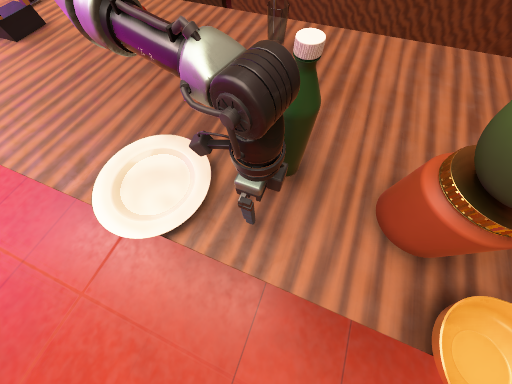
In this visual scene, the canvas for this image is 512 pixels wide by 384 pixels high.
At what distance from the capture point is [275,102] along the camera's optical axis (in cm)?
14.1

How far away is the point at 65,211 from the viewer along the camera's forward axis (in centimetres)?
122.0

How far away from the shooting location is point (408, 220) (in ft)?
0.984

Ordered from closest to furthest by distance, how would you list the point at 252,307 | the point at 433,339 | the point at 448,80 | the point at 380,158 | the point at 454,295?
1. the point at 433,339
2. the point at 454,295
3. the point at 380,158
4. the point at 448,80
5. the point at 252,307

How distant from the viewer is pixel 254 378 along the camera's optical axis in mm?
854

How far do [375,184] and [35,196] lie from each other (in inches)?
78.03

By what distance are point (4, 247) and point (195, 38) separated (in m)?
1.847

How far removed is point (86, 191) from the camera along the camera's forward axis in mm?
423

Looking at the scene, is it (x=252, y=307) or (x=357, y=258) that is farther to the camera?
(x=252, y=307)

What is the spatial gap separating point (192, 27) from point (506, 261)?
607mm

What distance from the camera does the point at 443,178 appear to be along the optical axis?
25.3 cm

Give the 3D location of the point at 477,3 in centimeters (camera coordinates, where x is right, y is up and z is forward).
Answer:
(100.4, 85.5, 83.7)

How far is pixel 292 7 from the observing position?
108.8cm

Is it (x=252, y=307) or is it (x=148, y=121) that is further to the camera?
(x=252, y=307)

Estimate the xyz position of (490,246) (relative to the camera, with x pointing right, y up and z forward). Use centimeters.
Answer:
(29.8, -6.9, 23.5)

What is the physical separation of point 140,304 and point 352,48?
4.886 ft

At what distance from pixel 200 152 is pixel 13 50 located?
1015mm

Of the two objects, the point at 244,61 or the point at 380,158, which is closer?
the point at 244,61

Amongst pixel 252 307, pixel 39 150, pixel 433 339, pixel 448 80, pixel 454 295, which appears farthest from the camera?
pixel 252 307

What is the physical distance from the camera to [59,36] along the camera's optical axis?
70.3 centimetres

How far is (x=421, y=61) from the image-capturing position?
0.593 meters

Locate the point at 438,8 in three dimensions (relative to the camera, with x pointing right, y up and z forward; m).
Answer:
(0.880, 0.885, 0.891)

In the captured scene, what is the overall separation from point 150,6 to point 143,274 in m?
1.300
